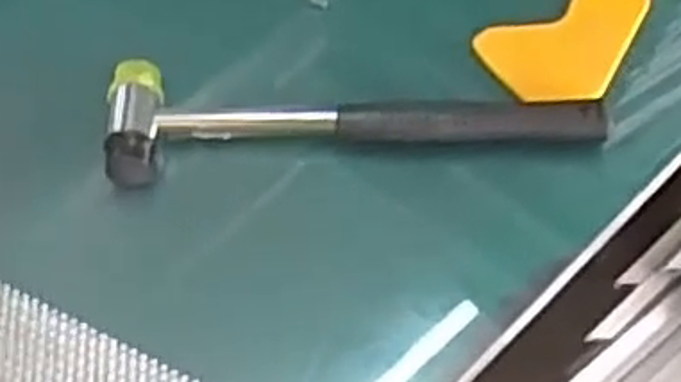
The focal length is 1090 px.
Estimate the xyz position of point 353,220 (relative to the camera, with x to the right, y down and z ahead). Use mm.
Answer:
(13, 30, 1115)

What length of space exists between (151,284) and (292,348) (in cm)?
16.2

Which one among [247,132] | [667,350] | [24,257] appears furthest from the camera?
[24,257]

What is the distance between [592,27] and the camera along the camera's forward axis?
1.891 ft

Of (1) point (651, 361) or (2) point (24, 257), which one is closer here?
(1) point (651, 361)

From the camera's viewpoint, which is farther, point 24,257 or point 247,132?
point 24,257

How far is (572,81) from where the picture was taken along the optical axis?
0.560 m

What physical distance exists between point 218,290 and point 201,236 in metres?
0.059

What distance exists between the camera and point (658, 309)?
0.695 meters

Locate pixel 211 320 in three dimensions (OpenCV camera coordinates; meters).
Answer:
(-0.134, 0.134, 1.129)

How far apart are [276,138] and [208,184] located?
589mm

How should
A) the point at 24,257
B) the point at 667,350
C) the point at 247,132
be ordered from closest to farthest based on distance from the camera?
the point at 247,132 < the point at 667,350 < the point at 24,257

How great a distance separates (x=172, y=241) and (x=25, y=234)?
5.75 inches

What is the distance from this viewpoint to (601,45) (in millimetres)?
570

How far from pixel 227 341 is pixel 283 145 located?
24.46 inches

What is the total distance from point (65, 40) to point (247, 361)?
0.375 meters

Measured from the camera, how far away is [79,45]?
1.057 m

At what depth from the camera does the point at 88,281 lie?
1.086m

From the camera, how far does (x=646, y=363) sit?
691 mm

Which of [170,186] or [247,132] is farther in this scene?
[170,186]

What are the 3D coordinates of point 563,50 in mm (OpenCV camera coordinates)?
(115, -72, 570)

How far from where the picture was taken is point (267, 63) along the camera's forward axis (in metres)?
1.055

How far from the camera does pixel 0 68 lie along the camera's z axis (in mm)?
1033
